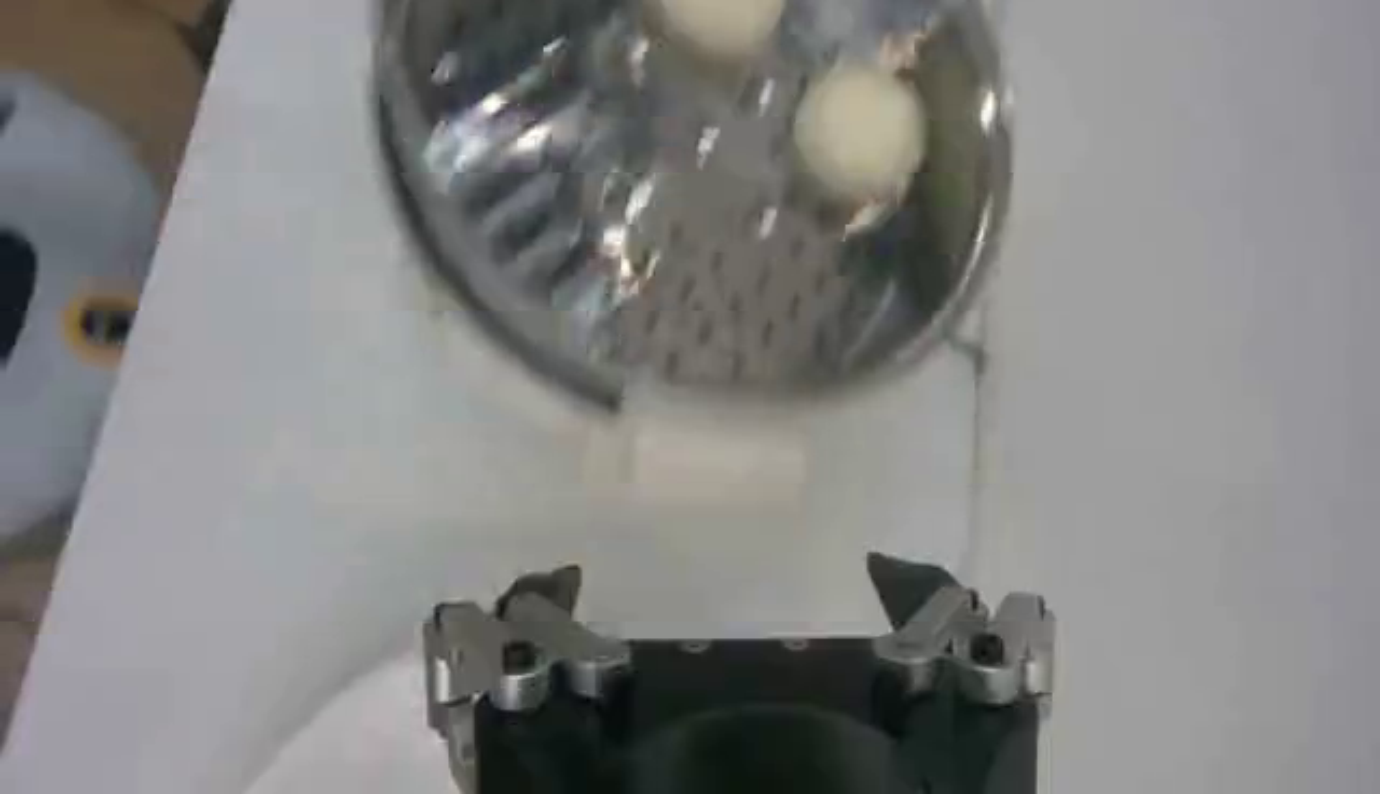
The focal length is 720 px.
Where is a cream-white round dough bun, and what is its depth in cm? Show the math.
Location: (859, 115)
Opposite edges: (860, 65), (860, 201)
Span in pixels = 201 - 65 = 136 px
Actual span ≈ 7.0 cm
Distance from the camera = focal length × actual span / span in pixels = 720 × 7.0 / 136 = 37.1 cm
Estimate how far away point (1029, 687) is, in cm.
13.0
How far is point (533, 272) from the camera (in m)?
0.32
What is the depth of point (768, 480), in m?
0.52
